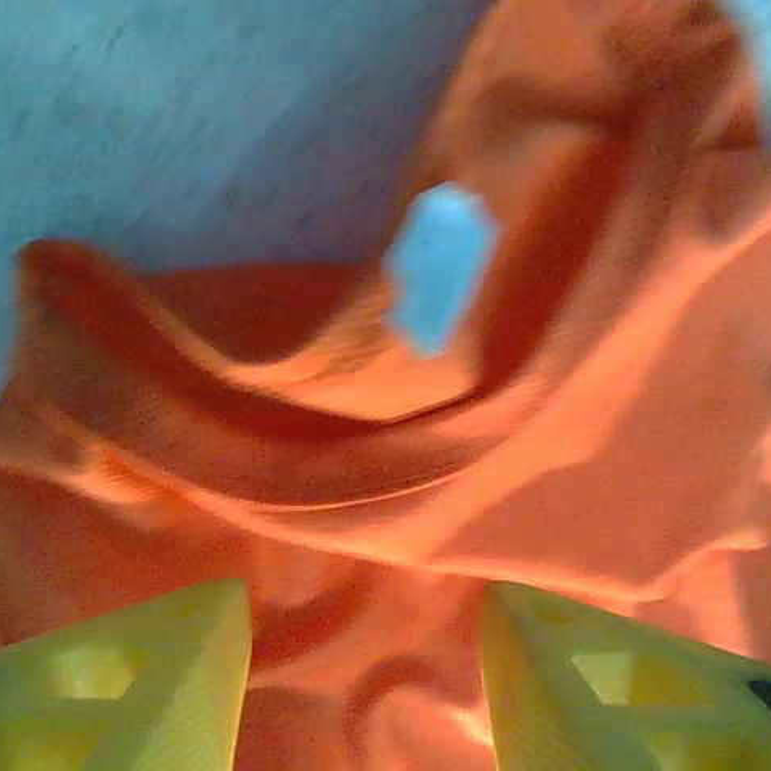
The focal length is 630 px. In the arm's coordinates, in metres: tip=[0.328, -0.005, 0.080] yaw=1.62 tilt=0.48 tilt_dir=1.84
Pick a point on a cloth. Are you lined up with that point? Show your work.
Cloth: at (632, 437)
Where the gripper would land: (262, 472)
Gap right in the picture ≈ 0.122 m
Gap up in the picture ≈ -0.022 m (measured parallel to the ground, though from here the point appears above the landing spot)
Picture right, in the arm's axes = (cos(yaw), sin(yaw)) = (cos(1.62), sin(1.62)) = (-0.049, 0.999)
Picture up, in the arm's axes = (-sin(yaw), cos(yaw)) = (-0.999, -0.049)
Move = gap right × picture right + gap up × picture up = 0.122 × (-0.049, 0.999) + (-0.022) × (-0.999, -0.049) = (0.016, 0.123) m
Target = tip + move = (0.328, -0.005) + (0.016, 0.123) = (0.344, 0.118) m
Distance to move = √(0.016² + 0.123²) = 0.124 m
Lined up (within 0.02 m)? 0.124 ≥ 0.02, so no
